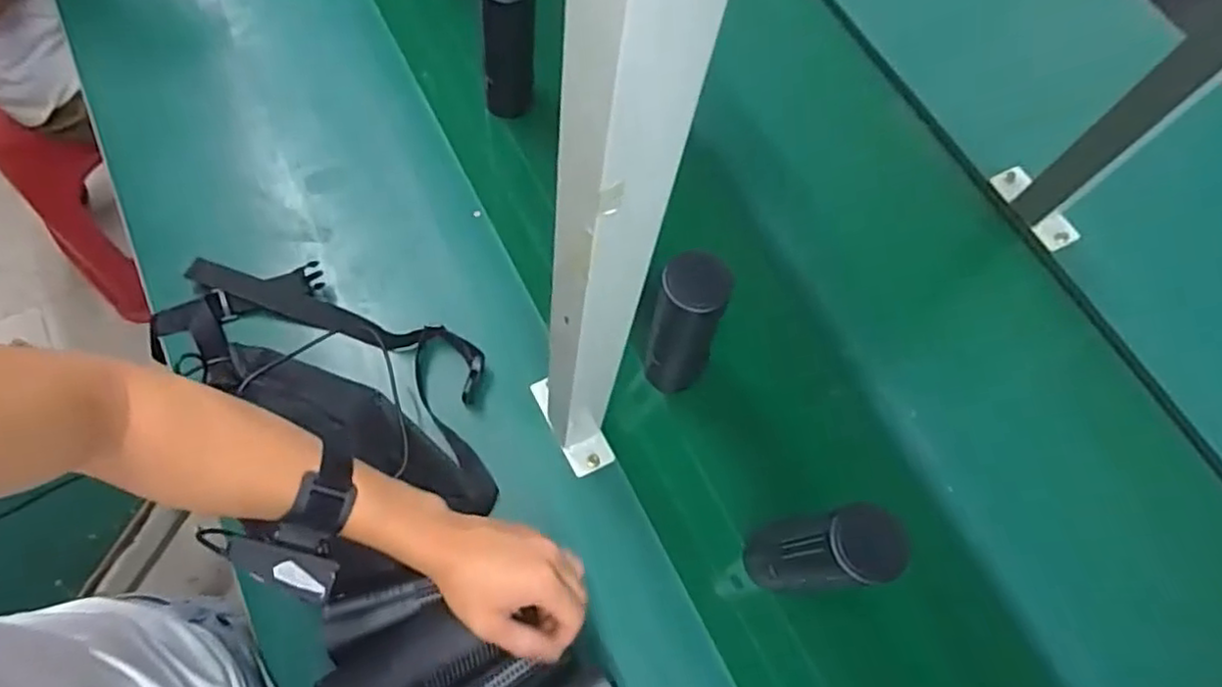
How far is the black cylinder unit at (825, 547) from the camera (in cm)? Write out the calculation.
Opposite edges: (741, 558), (909, 545)
Actual size ~ 12.9 cm
Size in the image = sqrt((909 - 741)**2 + (558 - 545)**2) = 169 px
Focal length ~ 680 px
Depth = focal length * actual size / size in the image = 680 * 12.9 / 169 = 51.9 cm
